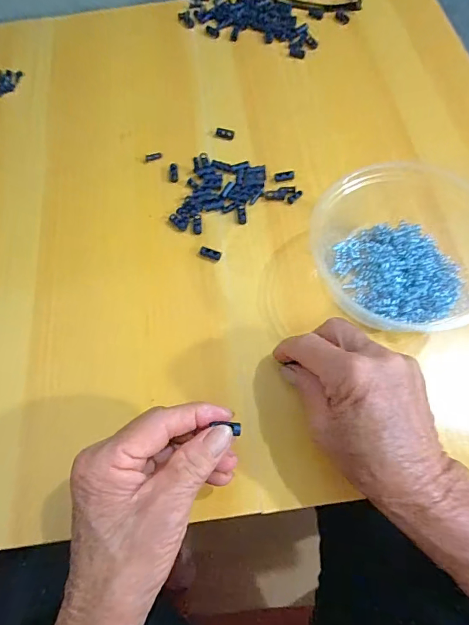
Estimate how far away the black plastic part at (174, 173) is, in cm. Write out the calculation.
Edges: (173, 163), (173, 183)
Physical span: about 1.9 cm
Span in the image = 183 - 163 = 20 px
Focal length: about 410 px
Distance from the camera = focal length * physical span / span in the image = 410 * 1.9 / 20 = 39.0 cm
